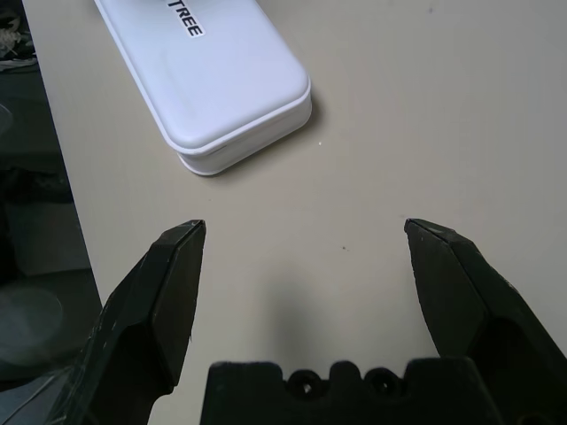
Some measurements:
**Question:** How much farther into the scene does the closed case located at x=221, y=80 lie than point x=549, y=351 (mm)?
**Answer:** 127

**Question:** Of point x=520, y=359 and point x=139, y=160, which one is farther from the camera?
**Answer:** point x=139, y=160

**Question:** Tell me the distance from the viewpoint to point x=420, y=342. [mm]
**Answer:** 168

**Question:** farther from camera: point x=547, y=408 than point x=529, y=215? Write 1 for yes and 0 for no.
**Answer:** 0

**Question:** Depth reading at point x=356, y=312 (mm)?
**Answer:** 176

